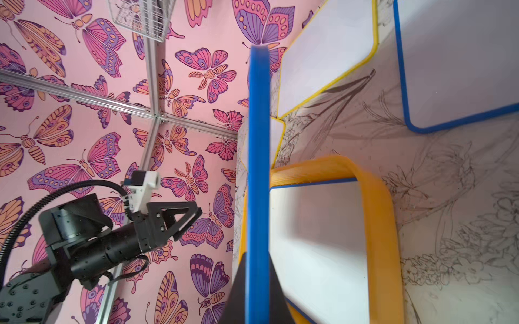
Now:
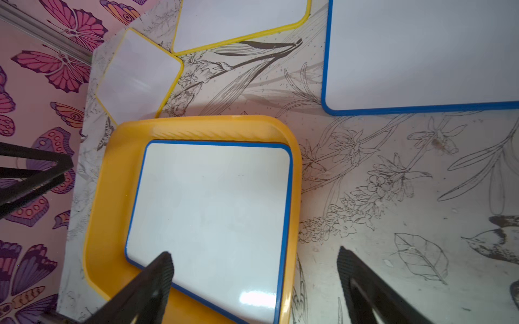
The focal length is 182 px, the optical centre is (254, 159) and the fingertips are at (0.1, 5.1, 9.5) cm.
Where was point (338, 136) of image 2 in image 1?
[437, 155]
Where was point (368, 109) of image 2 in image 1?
[464, 118]
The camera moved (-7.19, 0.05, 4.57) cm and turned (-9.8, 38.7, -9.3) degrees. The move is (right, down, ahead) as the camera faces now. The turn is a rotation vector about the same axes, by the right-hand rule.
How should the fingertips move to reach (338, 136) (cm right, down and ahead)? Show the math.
Match in image 1: (437, 155)
Lens distortion: small
Without the rotation = (437, 155) rotated by (9.8, -38.7, 9.3) degrees = (276, 141)
Disparity in x = 276 - 338 = -62 px
Pixels from centre = 276 - 254 = 22 px
Depth = (focal length · move right - pixels from centre · move ahead) / disparity = (182 · (-7.19) - 22 · 4.57) / (-62) = (-1308.58 - 100.54) / (-62) = -1409.12 / (-62) = 22.7 cm
Right of the camera ≈ 10.5 cm
Down from the camera ≈ -2.6 cm
Offset = (right, down, depth) - fingertips = (10.5, -2.6, 22.7) - (0.1, 5.1, 9.5) = (10.4, -7.7, 13.2) cm
If I closed now, would that point be between the fingertips? no
